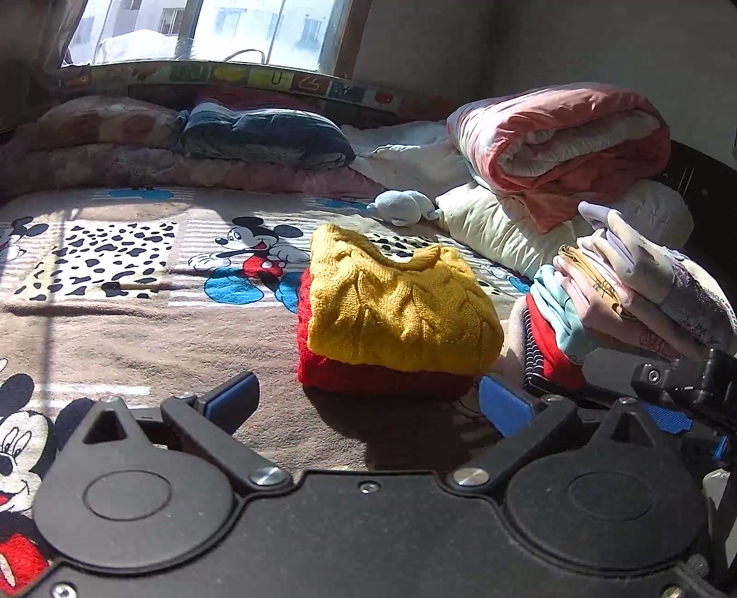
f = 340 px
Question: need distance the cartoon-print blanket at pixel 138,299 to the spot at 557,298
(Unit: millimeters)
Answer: around 528 mm

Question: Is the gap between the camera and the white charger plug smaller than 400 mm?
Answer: The camera can't see the white charger plug from here.

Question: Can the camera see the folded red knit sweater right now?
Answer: yes

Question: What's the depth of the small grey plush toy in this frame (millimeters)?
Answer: around 876 mm

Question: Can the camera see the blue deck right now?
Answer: no

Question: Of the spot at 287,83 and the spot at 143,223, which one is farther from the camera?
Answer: the spot at 287,83

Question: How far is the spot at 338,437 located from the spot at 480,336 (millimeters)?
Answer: around 162 mm

